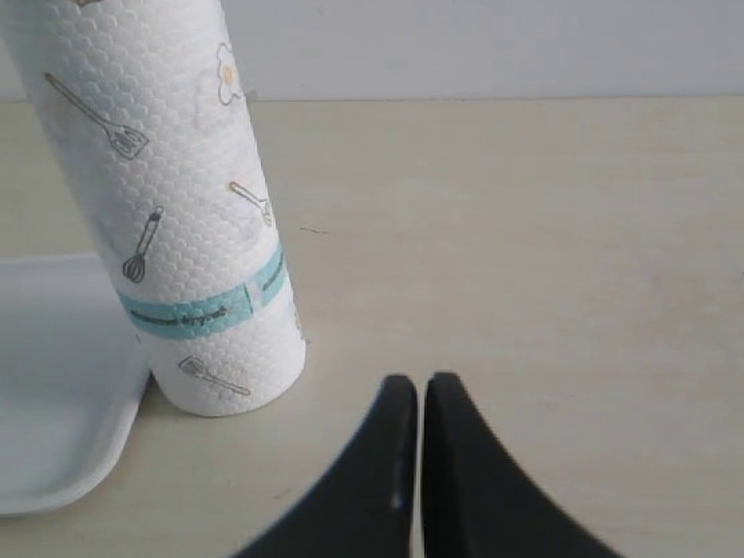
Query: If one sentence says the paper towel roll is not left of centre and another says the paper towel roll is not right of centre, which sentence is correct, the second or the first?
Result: the second
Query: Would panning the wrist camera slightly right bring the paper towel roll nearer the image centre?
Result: no
